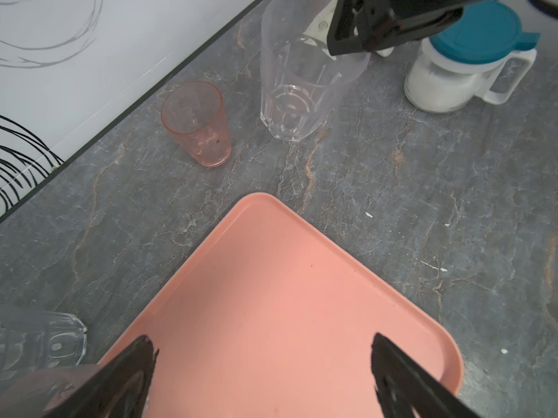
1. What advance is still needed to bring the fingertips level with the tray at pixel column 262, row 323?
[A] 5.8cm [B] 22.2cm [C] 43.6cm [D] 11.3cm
D
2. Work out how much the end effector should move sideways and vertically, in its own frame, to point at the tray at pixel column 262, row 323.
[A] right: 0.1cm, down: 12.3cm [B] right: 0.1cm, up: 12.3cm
A
